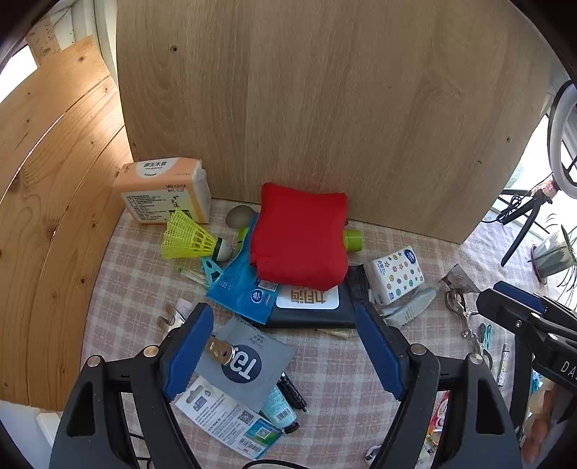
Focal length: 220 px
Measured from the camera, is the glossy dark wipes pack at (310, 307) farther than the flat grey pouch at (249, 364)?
Yep
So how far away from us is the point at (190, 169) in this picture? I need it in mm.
235 mm
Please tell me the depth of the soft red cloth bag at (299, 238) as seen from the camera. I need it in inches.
10 in
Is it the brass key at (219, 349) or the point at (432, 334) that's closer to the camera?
The brass key at (219, 349)
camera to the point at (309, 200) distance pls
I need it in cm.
27 cm
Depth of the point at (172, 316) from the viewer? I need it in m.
0.24 m
